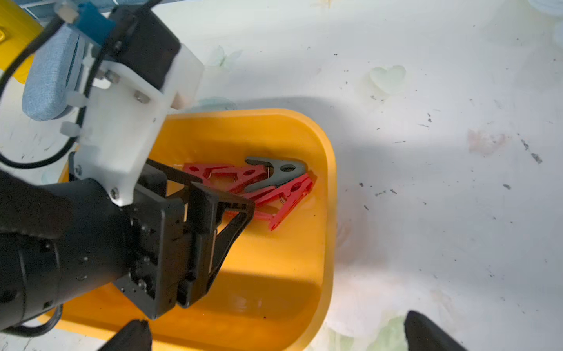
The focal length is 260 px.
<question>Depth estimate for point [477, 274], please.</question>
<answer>201 millimeters.</answer>
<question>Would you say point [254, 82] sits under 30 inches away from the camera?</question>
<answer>Yes.</answer>
